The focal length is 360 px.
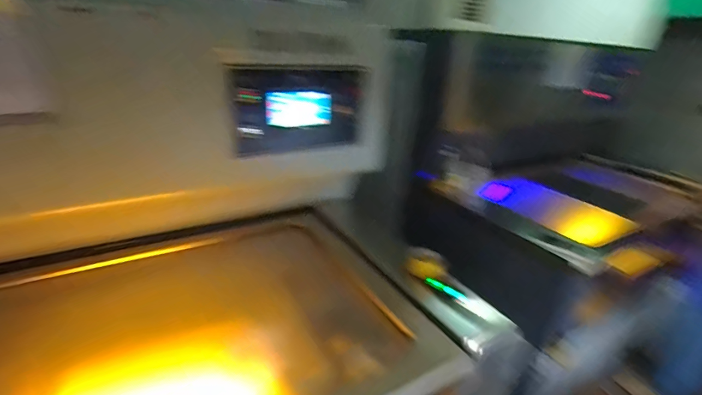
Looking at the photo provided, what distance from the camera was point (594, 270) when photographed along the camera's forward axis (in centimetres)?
130.0

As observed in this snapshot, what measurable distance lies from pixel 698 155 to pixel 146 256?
2.356 meters

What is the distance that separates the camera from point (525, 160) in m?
2.060

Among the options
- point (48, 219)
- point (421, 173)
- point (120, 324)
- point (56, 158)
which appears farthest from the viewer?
point (421, 173)

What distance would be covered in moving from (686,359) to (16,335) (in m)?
2.572

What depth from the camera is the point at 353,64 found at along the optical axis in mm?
1118

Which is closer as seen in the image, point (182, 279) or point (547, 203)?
point (182, 279)

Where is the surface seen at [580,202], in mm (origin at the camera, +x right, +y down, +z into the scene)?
(1249, 28, 1965)

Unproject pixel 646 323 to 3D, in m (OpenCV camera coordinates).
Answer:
(1.459, 0.622, 1.786)

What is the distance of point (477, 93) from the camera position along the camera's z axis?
183.4 centimetres

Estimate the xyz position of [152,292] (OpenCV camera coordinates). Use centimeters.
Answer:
(-63.7, 30.4, 115.8)

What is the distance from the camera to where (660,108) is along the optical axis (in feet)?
6.008

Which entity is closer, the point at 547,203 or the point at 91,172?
the point at 91,172

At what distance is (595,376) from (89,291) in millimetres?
2188

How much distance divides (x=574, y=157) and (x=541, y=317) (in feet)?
3.080

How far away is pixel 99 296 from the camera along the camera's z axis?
1076 millimetres

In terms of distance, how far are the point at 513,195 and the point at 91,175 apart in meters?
2.008

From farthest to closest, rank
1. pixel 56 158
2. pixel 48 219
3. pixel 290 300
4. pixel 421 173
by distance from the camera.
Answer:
1. pixel 421 173
2. pixel 290 300
3. pixel 48 219
4. pixel 56 158

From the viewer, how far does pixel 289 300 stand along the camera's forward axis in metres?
1.563

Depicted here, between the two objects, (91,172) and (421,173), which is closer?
(91,172)

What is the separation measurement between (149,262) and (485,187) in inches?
67.64

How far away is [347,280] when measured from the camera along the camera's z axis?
169.4cm

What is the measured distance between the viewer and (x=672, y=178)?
1.736 meters
